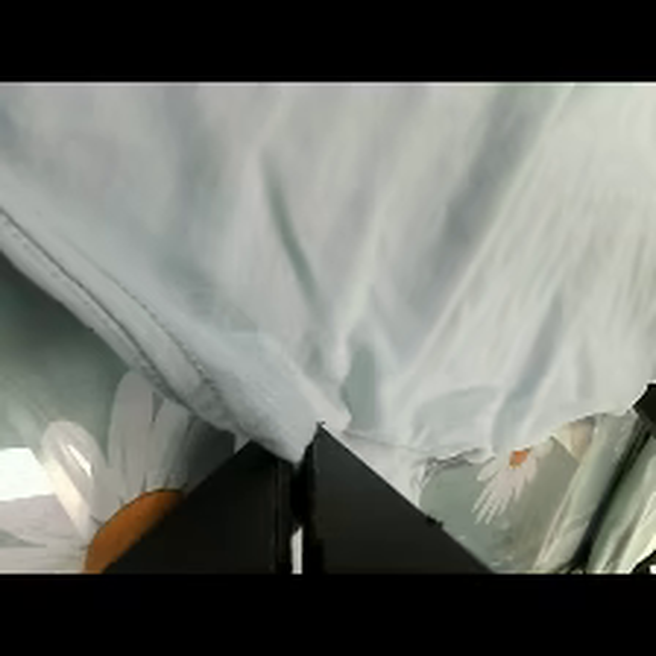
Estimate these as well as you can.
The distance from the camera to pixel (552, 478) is 55.5 centimetres.
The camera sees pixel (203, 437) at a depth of 22.2 centimetres.
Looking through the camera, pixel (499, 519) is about 49.5 centimetres away.
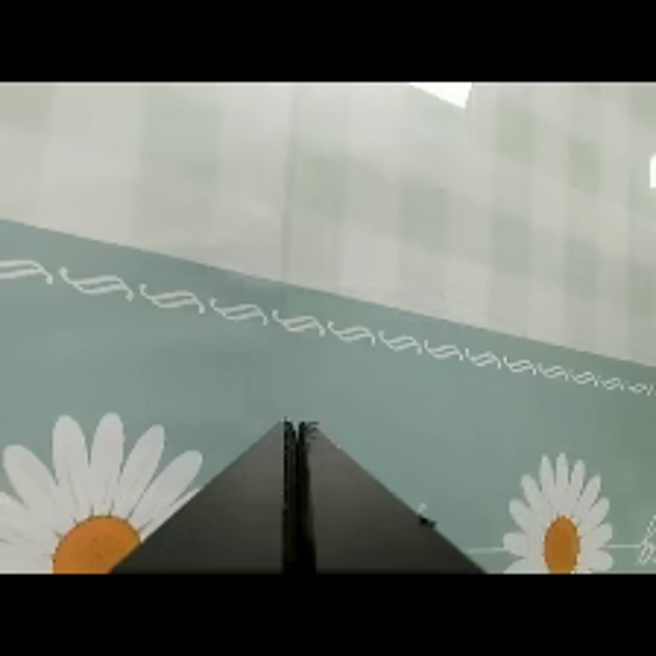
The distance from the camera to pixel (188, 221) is 32.9 centimetres.
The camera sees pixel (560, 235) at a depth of 49.6 centimetres.
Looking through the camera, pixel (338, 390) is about 37.4 centimetres away.
